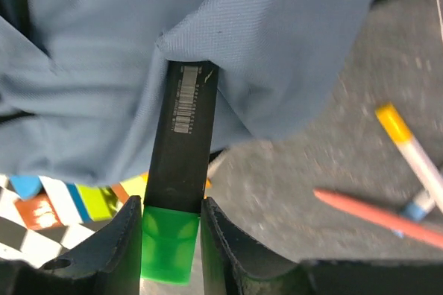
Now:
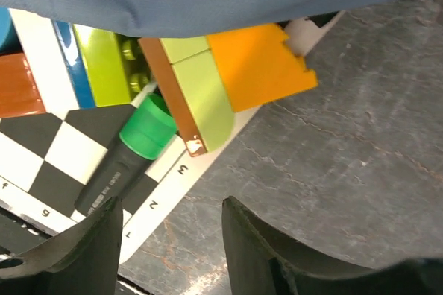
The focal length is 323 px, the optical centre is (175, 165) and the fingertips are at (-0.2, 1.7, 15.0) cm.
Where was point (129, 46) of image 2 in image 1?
[106, 190]
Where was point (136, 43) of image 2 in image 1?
[110, 188]
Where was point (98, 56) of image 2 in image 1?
[90, 195]
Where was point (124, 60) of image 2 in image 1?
[104, 196]
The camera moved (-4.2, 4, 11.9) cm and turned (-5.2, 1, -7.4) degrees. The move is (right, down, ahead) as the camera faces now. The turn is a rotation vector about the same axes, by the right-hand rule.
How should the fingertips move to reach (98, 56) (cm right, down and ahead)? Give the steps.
Match in image 1: (90, 195)
Lens distortion: small
Without the rotation = (90, 195) rotated by (5.2, -1, 7.4) degrees = (83, 154)
Disparity in y = 154 - 56 = 98 px
Pixels from centre = 154 - 165 = -11 px
Depth = (focal length * move down - pixels from centre * move ahead) / disparity = (323 * 4 - (-11) * 11.9) / 98 = (1292 - (-130.9)) / 98 = 1422.9 / 98 = 14.5 cm
Right of the camera = (x - centre x) * depth / focal length = (98 - 175) * 14.5 / 323 = -3.5 cm
Down from the camera = (y - centre y) * depth / focal length = (56 - 165) * 14.5 / 323 = -4.9 cm
Offset = (right, down, depth) - fingertips = (-3.5, -4.9, 14.5) - (-0.2, 1.7, 15.0) = (-3.3, -6.6, -0.5) cm
If I closed now, would that point be between the fingertips? no
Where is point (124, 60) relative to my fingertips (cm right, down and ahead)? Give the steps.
Match in image 1: (104, 196)
Lens distortion: small
Without the rotation = (104, 196) rotated by (5.2, -1, 7.4) degrees = (97, 157)
Disparity in y = 157 - 60 = 97 px
Pixels from centre = 157 - 165 = -8 px
Depth = (focal length * move down - pixels from centre * move ahead) / disparity = (323 * 4 - (-8) * 11.9) / 97 = (1292 - (-95.2)) / 97 = 1387.2 / 97 = 14.3 cm
Right of the camera = (x - centre x) * depth / focal length = (124 - 175) * 14.3 / 323 = -2.3 cm
Down from the camera = (y - centre y) * depth / focal length = (60 - 165) * 14.3 / 323 = -4.6 cm
Offset = (right, down, depth) - fingertips = (-2.3, -4.6, 14.3) - (-0.2, 1.7, 15.0) = (-2.1, -6.3, -0.7) cm
If I closed now, would that point be between the fingertips? no
